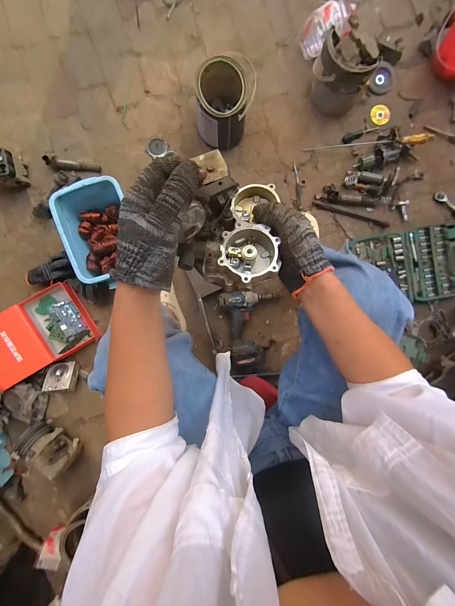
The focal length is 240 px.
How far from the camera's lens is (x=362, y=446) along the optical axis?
25.7 centimetres

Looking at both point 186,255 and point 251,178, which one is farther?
point 251,178

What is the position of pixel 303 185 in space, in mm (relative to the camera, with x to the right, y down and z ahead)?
(257, -393, 822)

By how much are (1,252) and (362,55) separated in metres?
1.228

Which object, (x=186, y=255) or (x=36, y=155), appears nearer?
(x=186, y=255)

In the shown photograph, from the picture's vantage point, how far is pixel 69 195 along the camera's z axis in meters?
0.664

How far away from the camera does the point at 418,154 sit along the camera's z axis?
0.778 m

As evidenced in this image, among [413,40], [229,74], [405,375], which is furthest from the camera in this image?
[413,40]

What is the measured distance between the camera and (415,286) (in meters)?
0.790

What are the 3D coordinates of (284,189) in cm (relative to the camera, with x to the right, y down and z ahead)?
(19.6, -38.5, 83.2)

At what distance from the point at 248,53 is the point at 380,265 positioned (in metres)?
0.810

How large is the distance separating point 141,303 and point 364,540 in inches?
11.19

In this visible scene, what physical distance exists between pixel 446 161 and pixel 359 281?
779mm

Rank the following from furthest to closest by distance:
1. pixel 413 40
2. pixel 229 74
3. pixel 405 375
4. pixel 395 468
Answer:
pixel 413 40
pixel 229 74
pixel 405 375
pixel 395 468

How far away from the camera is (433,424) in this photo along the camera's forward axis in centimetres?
21.9

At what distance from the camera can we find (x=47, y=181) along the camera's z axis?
80.1 cm

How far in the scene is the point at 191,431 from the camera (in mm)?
368

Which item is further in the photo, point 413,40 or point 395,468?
point 413,40

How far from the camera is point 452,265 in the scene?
781 mm

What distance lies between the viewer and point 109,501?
23.6 centimetres

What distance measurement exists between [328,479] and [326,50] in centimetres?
99.7

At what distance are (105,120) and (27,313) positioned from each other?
2.202ft

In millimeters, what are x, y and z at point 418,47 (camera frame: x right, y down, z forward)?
(593, -793, 776)
